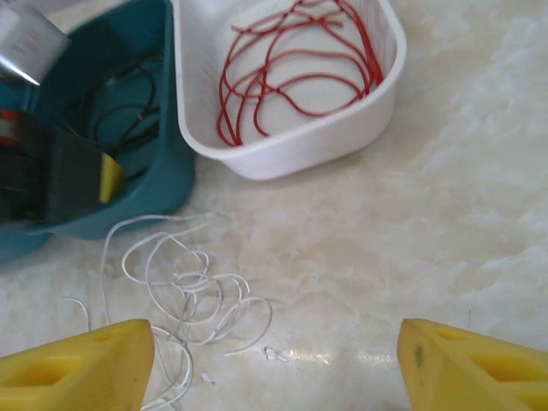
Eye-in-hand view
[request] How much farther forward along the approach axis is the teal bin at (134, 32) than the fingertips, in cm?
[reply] around 36 cm
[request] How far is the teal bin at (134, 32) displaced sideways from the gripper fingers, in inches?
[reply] left by 6 in
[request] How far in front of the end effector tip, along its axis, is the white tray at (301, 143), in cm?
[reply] around 15 cm
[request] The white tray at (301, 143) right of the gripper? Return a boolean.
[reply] true
